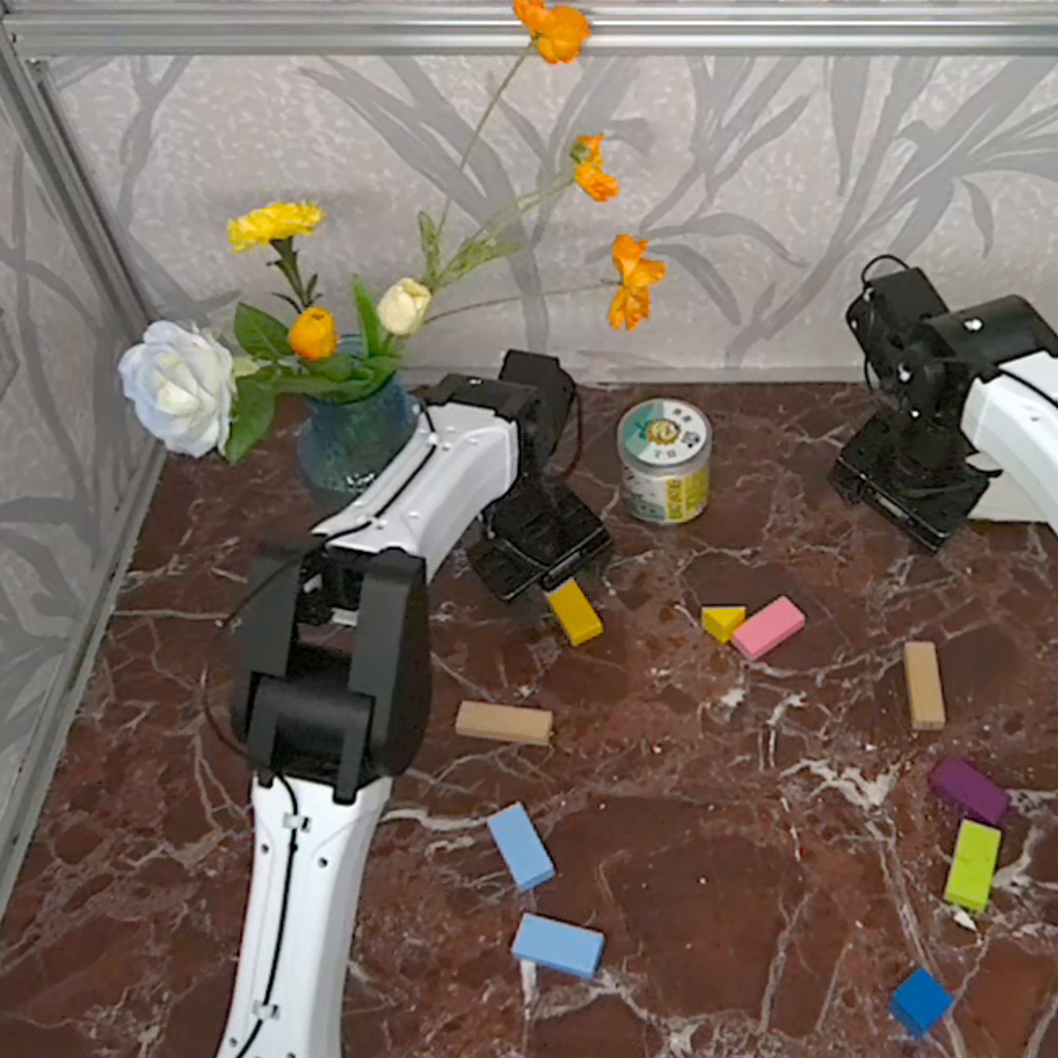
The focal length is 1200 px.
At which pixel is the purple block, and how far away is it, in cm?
(977, 789), 94.8 cm
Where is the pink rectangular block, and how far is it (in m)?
(768, 629), 1.036 m
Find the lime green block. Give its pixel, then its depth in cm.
(970, 879), 89.5 cm
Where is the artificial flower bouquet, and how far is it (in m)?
(188, 387), 0.760 m
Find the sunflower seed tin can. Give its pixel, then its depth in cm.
(668, 443), 107.0 cm
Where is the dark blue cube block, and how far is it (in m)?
(920, 1001), 0.840 m
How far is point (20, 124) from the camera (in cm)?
99.9
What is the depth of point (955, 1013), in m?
0.84
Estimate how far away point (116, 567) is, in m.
1.14
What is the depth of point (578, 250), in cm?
115.3
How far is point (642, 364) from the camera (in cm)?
126.6
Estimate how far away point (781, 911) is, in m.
0.89
